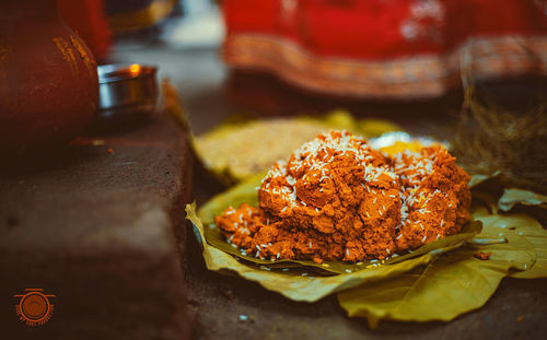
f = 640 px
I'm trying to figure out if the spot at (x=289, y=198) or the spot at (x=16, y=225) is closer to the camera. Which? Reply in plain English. The spot at (x=16, y=225), I think.
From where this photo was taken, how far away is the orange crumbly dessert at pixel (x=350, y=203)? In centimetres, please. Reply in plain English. That's 41.5 cm.
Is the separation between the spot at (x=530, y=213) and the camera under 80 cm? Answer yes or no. yes
